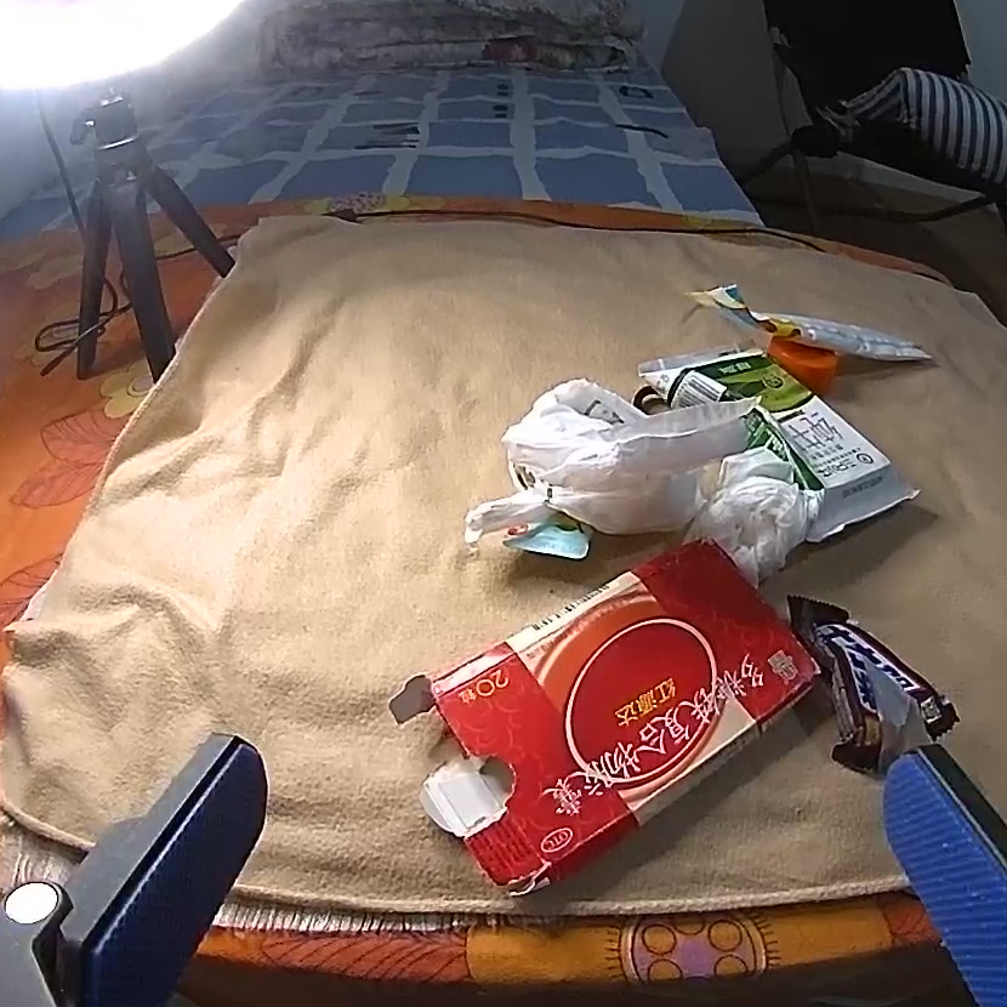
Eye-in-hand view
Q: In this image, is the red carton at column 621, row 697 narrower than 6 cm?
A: no
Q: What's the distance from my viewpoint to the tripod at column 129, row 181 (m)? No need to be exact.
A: 0.33 m
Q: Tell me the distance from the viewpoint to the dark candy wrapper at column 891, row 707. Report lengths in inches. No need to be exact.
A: 11 in
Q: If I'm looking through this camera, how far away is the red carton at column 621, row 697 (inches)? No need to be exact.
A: 11 in
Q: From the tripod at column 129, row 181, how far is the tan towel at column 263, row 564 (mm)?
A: 238 mm
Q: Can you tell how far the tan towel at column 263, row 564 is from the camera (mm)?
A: 326 mm
